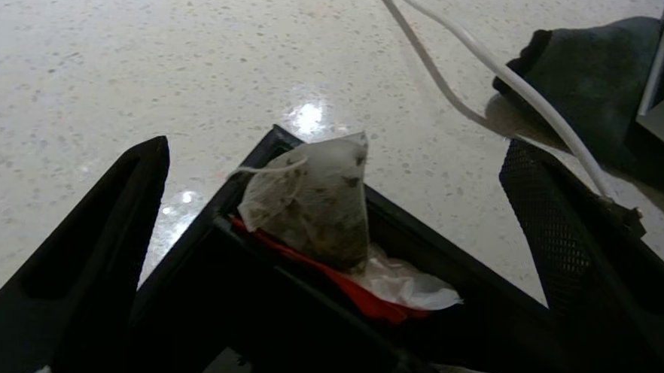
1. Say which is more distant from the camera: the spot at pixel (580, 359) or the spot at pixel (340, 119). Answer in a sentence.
The spot at pixel (340, 119) lies farther out.
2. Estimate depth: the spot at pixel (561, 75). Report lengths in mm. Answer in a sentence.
I'd say 296 millimetres.
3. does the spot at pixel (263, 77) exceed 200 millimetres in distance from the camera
Yes.
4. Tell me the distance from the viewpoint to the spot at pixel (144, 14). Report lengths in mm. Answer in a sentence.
I'd say 306 millimetres.
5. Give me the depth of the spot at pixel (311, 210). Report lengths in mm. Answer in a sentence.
The spot at pixel (311, 210) sits about 149 millimetres away.
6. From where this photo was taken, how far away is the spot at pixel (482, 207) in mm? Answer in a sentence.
The spot at pixel (482, 207) sits about 286 millimetres away.
